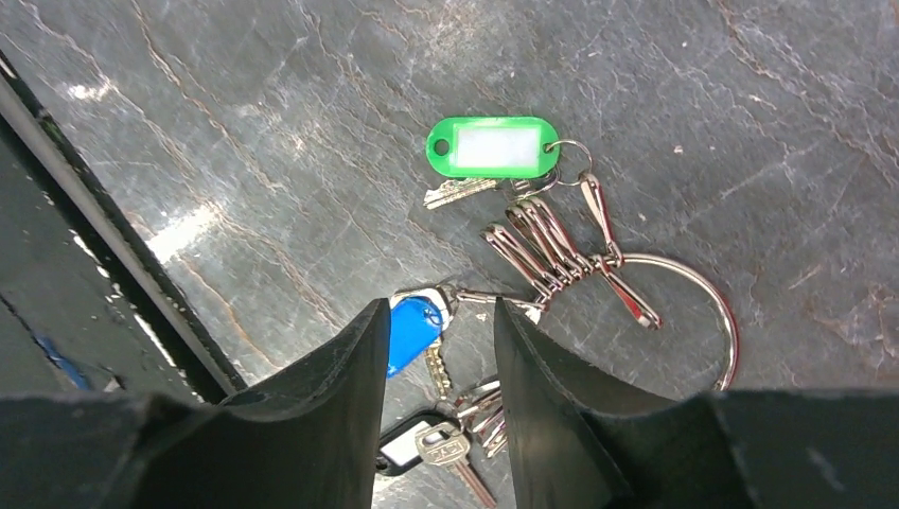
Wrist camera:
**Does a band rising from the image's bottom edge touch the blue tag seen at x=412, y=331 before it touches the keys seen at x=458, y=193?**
yes

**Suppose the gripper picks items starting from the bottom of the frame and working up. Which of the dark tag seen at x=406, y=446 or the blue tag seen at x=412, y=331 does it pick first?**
the dark tag

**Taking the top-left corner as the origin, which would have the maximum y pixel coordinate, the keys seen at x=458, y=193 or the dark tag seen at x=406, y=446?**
the dark tag

